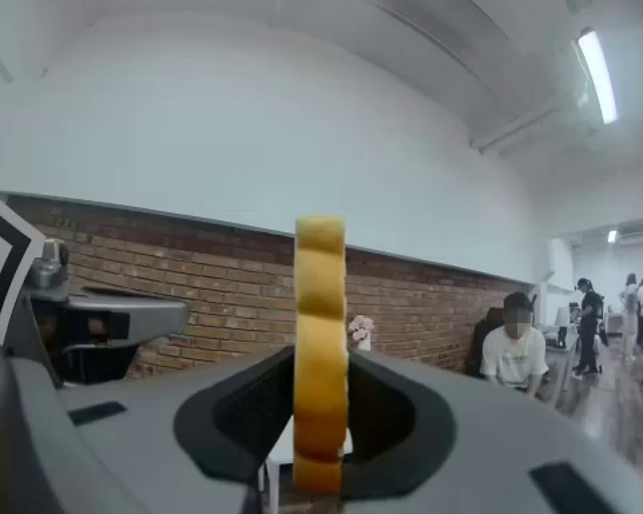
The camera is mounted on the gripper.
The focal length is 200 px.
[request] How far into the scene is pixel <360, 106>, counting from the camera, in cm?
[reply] 115.9 centimeters
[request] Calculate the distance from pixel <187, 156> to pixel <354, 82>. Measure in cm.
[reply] 125.8 centimeters
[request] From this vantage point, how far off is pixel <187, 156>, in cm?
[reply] 77.0 centimeters
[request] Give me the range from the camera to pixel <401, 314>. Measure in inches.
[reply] 48.7 inches
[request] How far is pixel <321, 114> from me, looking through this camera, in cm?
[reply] 103.8 centimeters
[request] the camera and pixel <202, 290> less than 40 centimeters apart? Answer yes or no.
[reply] no
